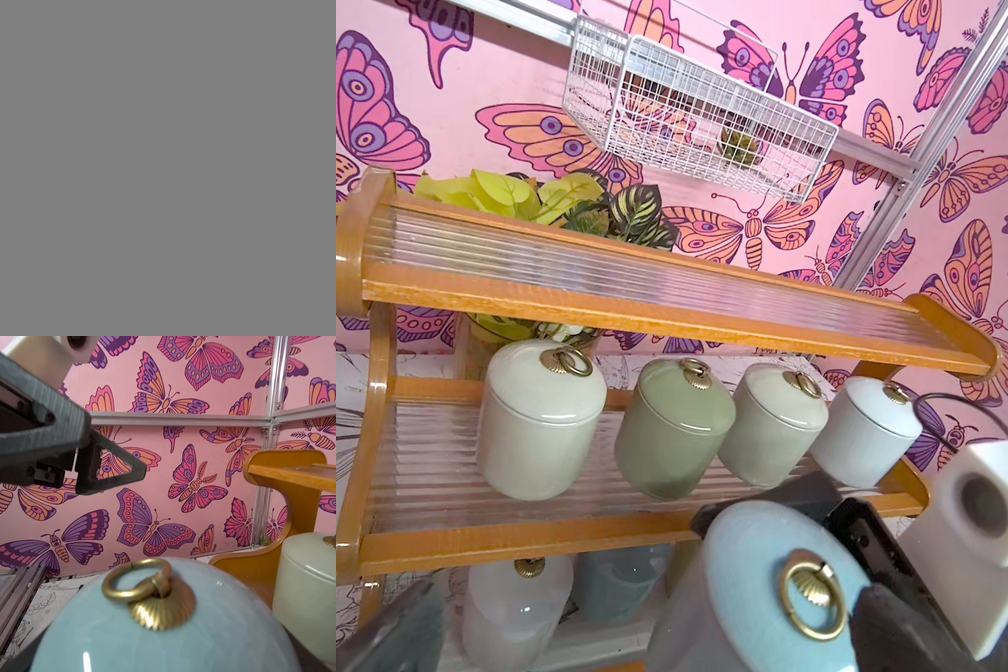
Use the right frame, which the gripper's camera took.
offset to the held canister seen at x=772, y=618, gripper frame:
Right by 0.042 metres, then down by 0.050 metres, then forward by 0.031 metres.
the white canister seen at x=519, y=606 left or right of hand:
Left.
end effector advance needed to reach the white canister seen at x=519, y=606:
0.124 metres.
